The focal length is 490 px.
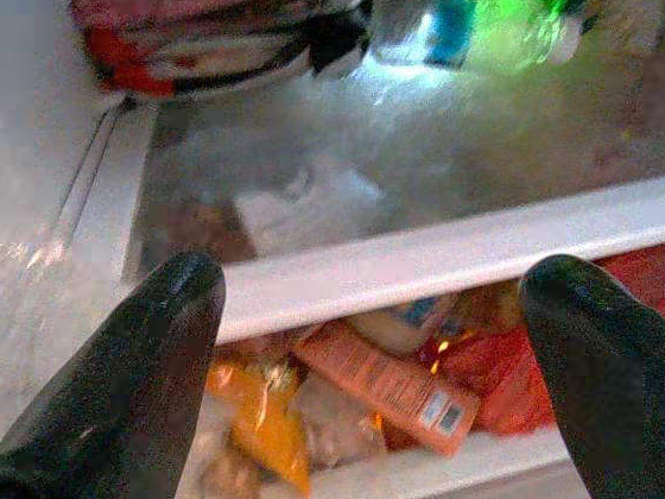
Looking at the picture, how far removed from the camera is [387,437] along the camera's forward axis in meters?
0.346

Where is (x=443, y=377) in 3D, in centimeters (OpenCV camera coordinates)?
(8.2, 9.4, 35.4)

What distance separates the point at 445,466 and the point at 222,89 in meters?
0.324

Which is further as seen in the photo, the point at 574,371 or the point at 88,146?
the point at 88,146

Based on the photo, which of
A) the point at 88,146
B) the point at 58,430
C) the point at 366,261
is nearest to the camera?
the point at 58,430

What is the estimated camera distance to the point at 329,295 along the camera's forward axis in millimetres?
194

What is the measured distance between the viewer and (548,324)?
90 millimetres

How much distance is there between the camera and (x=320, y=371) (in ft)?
1.116

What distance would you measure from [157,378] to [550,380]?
7.1 cm

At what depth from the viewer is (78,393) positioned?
0.199 ft

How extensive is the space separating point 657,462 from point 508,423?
0.318 metres

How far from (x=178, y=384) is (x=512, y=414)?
1.092 feet

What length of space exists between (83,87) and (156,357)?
31.8 centimetres

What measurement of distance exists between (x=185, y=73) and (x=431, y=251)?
257 mm

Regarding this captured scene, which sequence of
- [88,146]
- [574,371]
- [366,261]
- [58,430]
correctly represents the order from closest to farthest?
1. [58,430]
2. [574,371]
3. [366,261]
4. [88,146]

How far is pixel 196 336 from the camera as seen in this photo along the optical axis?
0.273 feet

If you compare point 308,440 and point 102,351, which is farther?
point 308,440

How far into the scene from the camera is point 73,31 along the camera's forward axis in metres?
0.327

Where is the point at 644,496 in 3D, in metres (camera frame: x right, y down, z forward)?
(0.043, 0.034, 0.066)

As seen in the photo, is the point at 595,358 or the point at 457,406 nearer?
the point at 595,358

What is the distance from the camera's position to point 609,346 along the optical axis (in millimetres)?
71

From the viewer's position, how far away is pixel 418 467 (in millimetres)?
341

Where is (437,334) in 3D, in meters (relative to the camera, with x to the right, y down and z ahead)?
(0.079, 0.064, 0.361)
